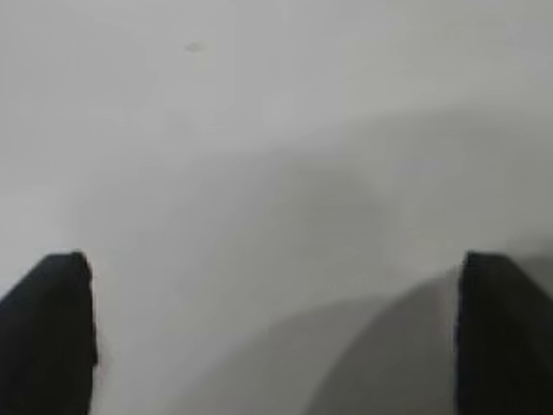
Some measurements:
The spot at (4, 375) is at a depth of 9.2 cm.
The spot at (267, 275) is at a depth of 29.3 cm.
The spot at (415, 339) is at a depth of 31.3 cm.
The spot at (348, 93) is at a depth of 32.8 cm.
The spot at (47, 388) is at a depth of 10.4 cm.
